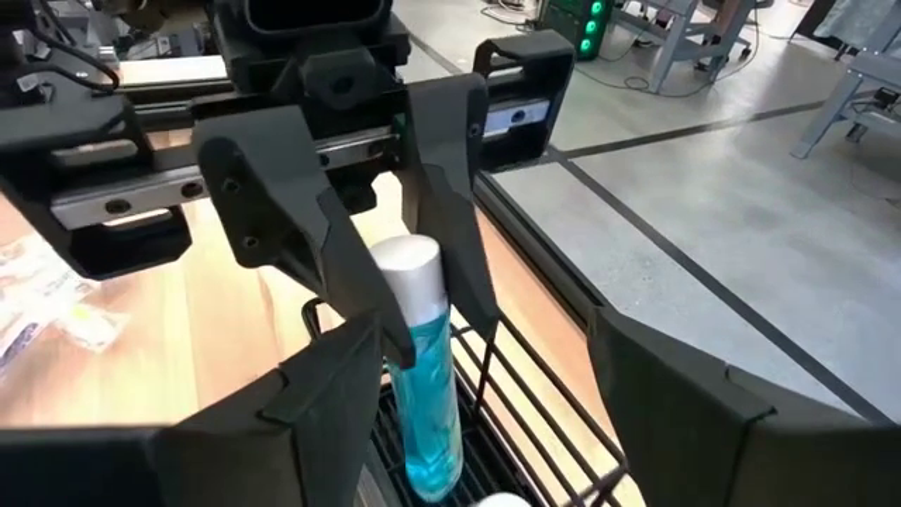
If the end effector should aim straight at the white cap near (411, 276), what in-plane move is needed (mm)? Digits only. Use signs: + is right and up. (-21, 4)
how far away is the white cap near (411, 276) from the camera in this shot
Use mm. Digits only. 127
